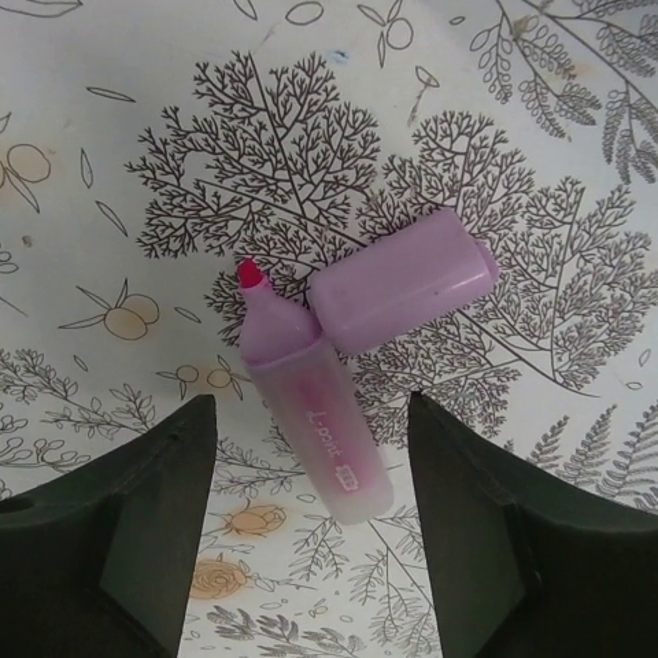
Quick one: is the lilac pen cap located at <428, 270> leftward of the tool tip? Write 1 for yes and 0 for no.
0

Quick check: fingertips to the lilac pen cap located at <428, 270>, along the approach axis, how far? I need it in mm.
8 mm

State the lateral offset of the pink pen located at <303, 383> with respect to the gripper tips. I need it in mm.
left 2 mm

